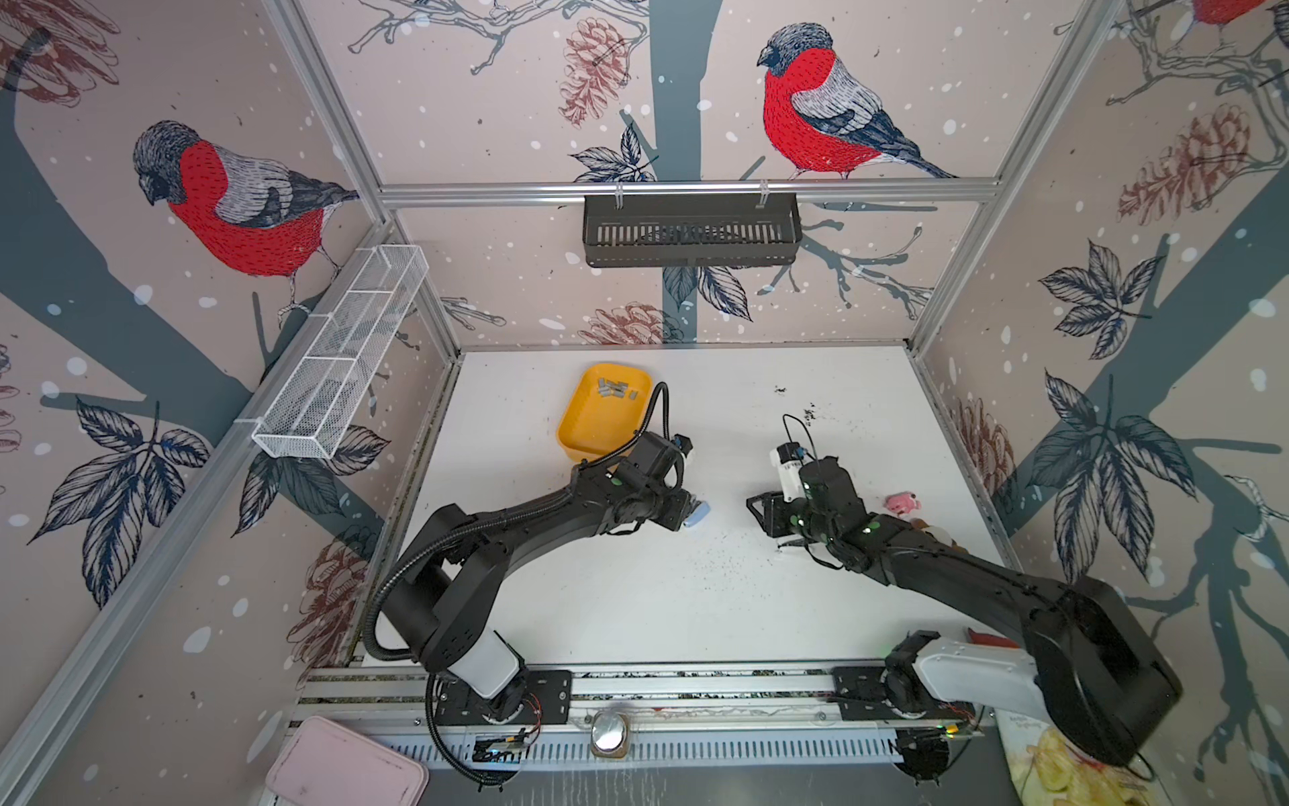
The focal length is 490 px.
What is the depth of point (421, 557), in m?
0.425
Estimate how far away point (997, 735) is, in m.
0.712
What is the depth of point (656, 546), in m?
0.910
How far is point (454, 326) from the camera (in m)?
1.234
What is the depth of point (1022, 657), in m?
0.526
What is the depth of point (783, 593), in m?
0.855
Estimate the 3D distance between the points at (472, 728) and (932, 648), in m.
0.670
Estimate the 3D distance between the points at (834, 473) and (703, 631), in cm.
36.3
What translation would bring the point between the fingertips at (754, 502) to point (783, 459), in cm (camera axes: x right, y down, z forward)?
3.1, -8.9, -8.2
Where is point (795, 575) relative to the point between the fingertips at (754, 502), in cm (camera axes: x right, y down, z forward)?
7.2, 12.9, -0.4
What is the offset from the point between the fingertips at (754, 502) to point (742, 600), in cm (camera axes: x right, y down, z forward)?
-2.5, 16.3, -2.7
